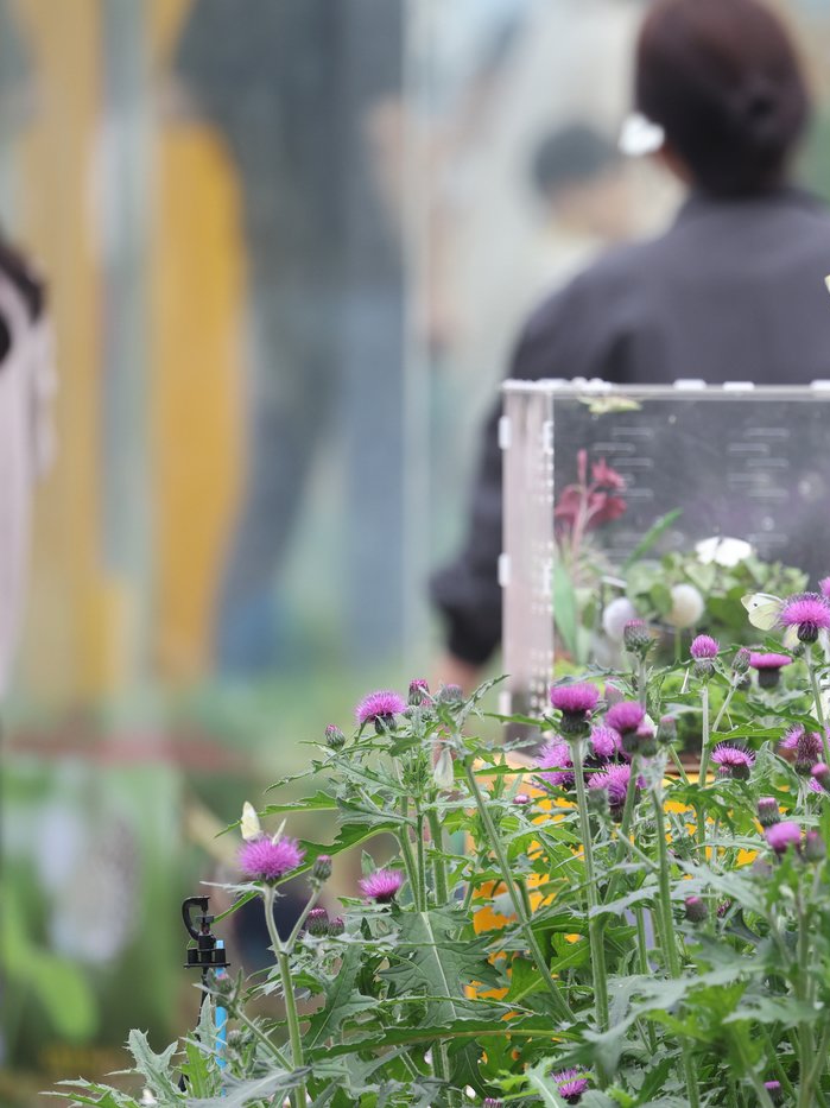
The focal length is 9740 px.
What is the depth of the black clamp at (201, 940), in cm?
544.6
